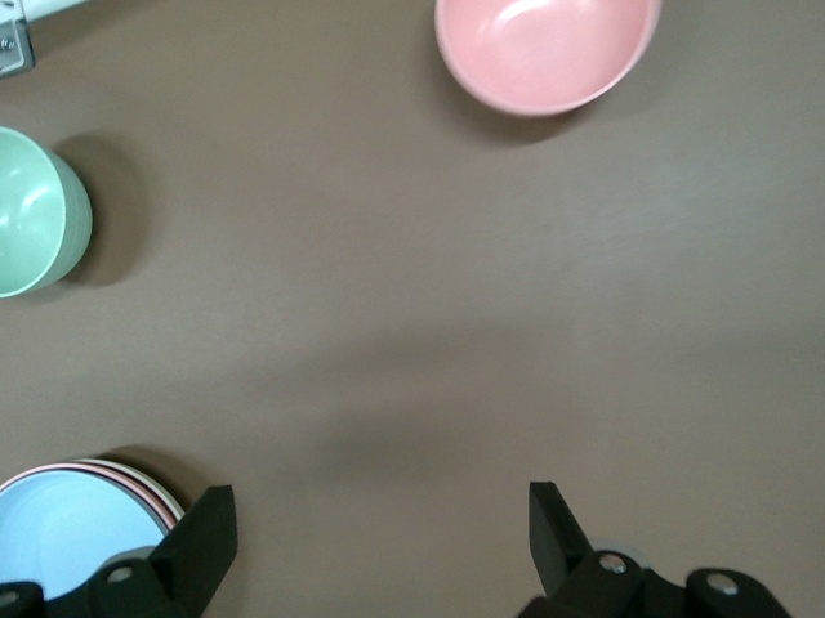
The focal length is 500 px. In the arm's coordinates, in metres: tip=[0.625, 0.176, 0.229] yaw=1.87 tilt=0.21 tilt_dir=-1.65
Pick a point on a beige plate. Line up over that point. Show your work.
Beige plate: at (114, 465)
Spot straight below the gripper: (456, 376)
Error right in the picture ≈ -0.285 m
Error up in the picture ≈ -0.077 m
Picture right, in the arm's axes = (cos(yaw), sin(yaw)) = (cos(1.87), sin(1.87)) = (-0.295, 0.956)
Picture up, in the arm's axes = (-sin(yaw), cos(yaw)) = (-0.956, -0.295)
Move = error right × picture right + error up × picture up = -0.285 × (-0.295, 0.956) + (-0.077) × (-0.956, -0.295) = (0.158, -0.250) m
Target = tip + move = (0.625, 0.176) + (0.158, -0.250) = (0.783, -0.074) m
Length of the move = √(0.158² + (-0.250)²) = 0.296 m
Already lined up (within 0.02 m)? 0.296 ≥ 0.02, so no
